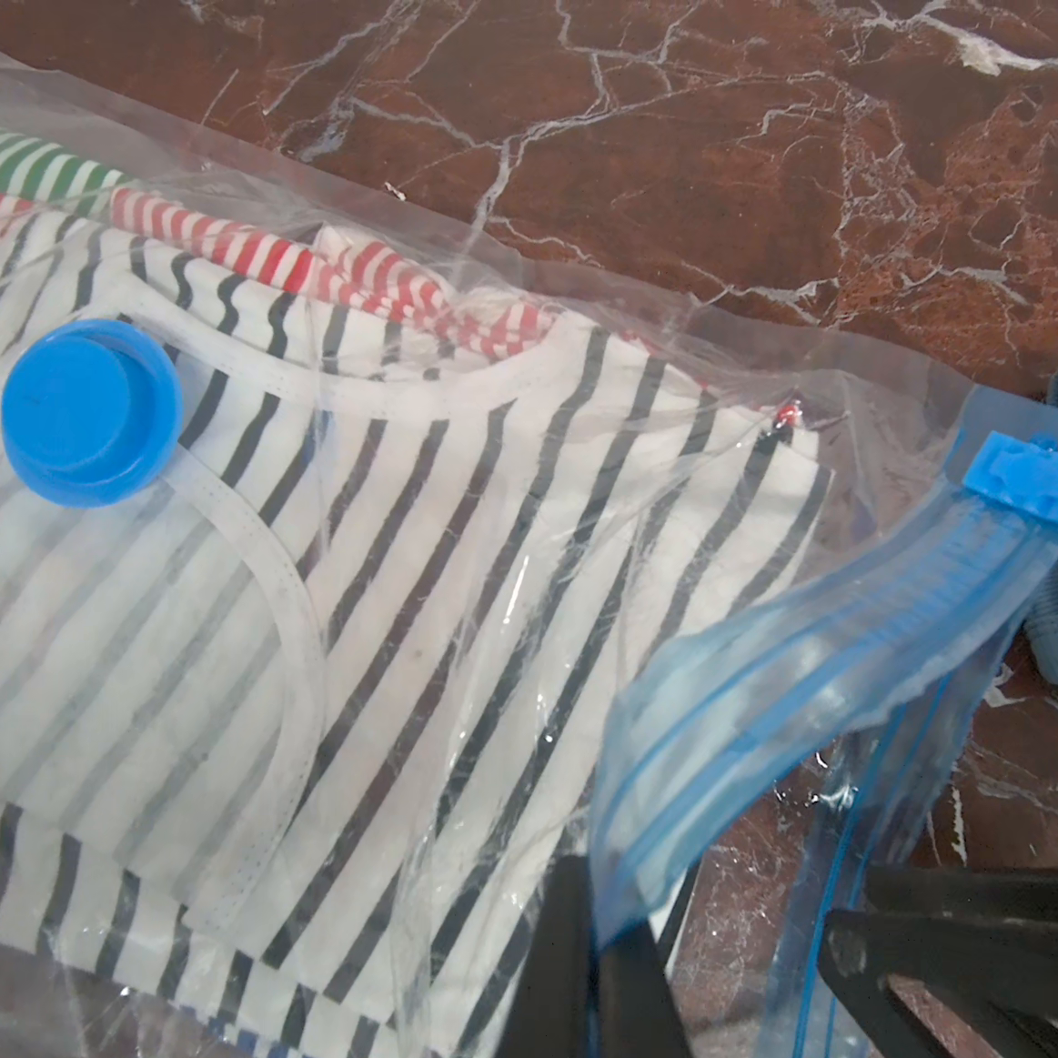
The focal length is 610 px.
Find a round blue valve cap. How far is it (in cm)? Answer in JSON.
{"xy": [93, 388], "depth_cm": 17.0}
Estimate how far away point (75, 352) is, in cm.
17.1
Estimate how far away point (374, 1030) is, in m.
0.160
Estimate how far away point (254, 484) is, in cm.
18.6
